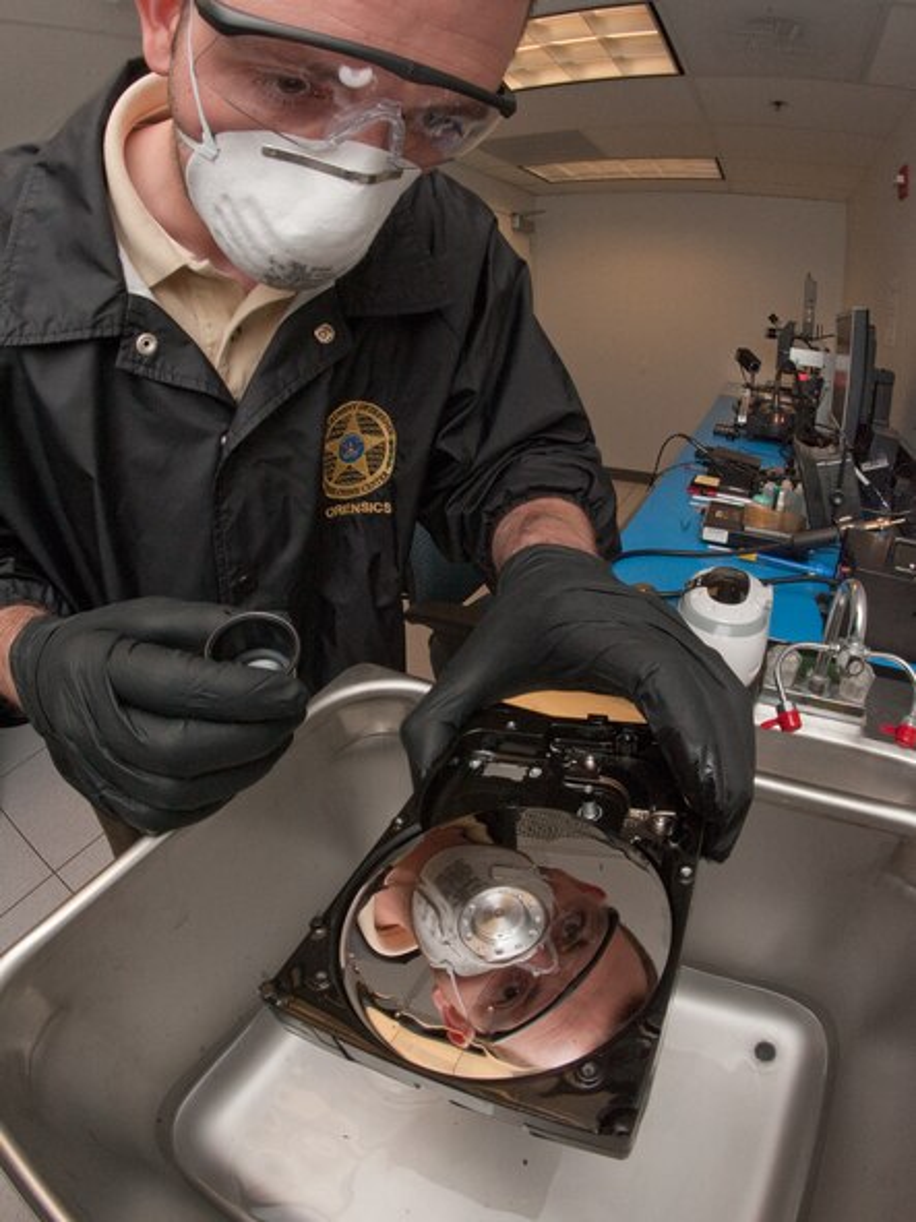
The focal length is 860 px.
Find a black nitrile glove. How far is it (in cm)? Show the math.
Location: (606, 660)
Edges: (482, 623), (751, 743)
Size in the image = sqrt((751 - 482)**2 + (743 - 623)**2) = 295 px
Real size ~ 11.5 cm
Depth = focal length * real size / size in the image = 860 * 11.5 / 295 = 33.5 cm
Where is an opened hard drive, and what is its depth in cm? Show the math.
Location: (511, 929)
Edges: (416, 1082), (639, 722)
Size in the image = sqrt((639 - 416)**2 + (1082 - 722)**2) = 423 px
Real size ~ 13.3 cm
Depth = focal length * real size / size in the image = 860 * 13.3 / 423 = 27.0 cm
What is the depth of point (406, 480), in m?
0.46
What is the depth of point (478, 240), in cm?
45.9
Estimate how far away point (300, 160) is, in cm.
33.5
